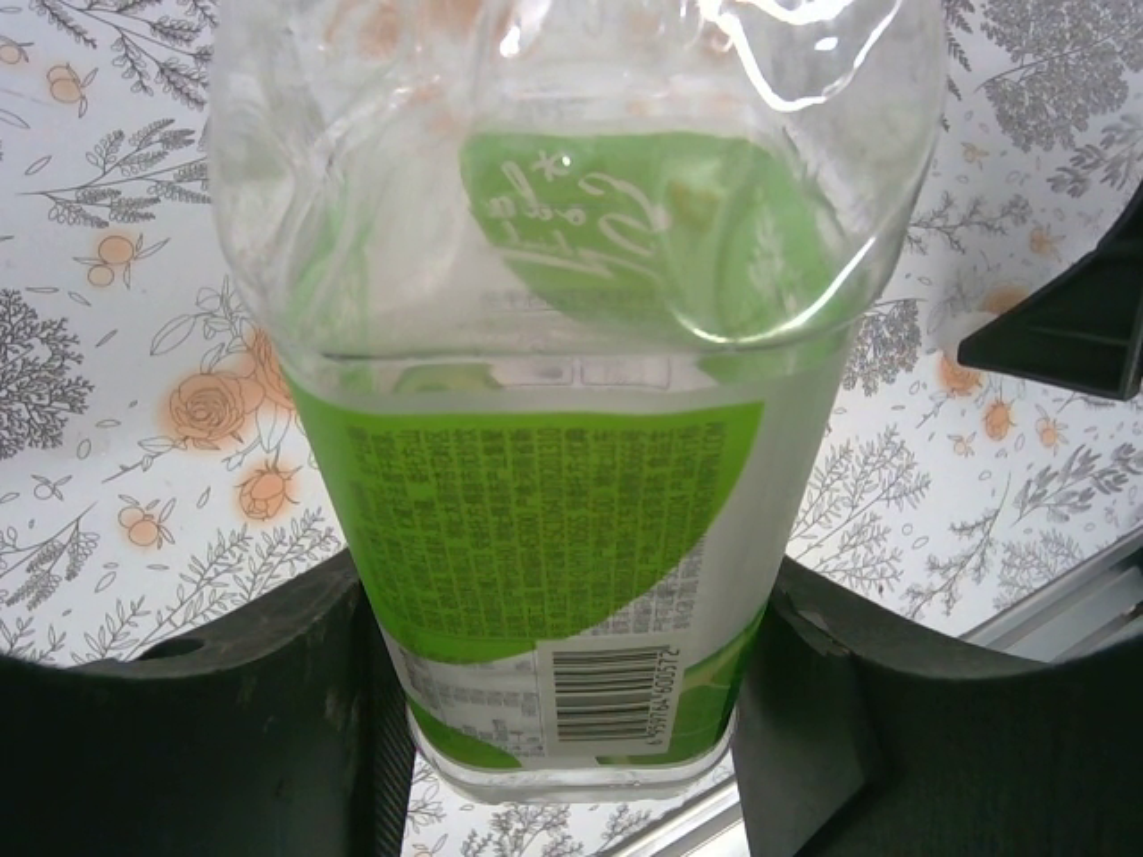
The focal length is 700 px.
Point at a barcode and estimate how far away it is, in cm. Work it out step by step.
Pixel: (613, 697)
Opposite edges: (546, 697), (677, 693)
Size in pixels = √((677 − 546)² + (697 − 693)²) = 131 px
True size ≈ 1.7 cm
Distance from the camera = focal length × true size ÷ size in pixels = 700 × 1.7 ÷ 131 = 9.1 cm
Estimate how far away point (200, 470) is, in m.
0.271
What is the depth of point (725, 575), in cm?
7.8
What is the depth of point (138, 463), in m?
0.265
